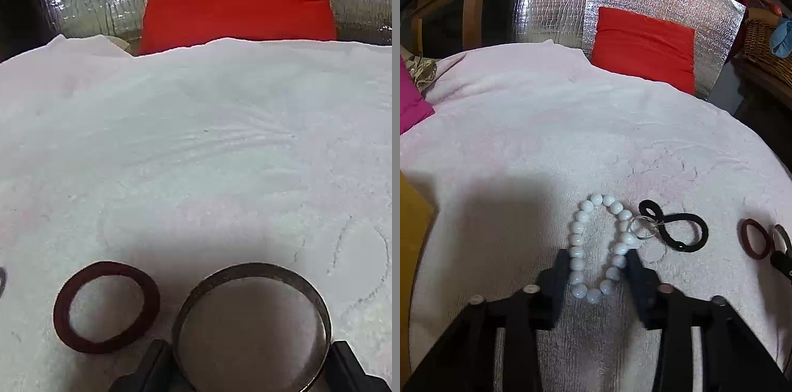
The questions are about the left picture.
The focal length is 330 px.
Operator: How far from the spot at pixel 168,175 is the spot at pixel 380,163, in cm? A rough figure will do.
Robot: 14 centimetres.
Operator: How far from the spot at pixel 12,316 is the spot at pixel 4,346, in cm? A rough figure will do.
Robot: 2 centimetres.
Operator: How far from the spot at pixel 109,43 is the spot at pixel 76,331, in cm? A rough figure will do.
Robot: 58 centimetres.
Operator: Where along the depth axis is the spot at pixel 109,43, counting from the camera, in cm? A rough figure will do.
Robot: 57 centimetres.
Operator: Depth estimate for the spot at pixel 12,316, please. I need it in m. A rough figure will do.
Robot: 0.15 metres.
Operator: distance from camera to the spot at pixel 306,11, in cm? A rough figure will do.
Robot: 56 centimetres.
